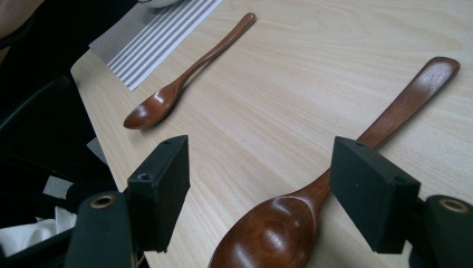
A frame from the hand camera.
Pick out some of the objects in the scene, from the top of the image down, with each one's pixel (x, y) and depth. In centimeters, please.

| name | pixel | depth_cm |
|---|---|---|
| striped placemat | [144, 37] | 40.4 |
| brown wooden spoon | [153, 109] | 24.8 |
| black chair | [38, 142] | 40.3 |
| brown wooden spoon | [280, 231] | 13.3 |

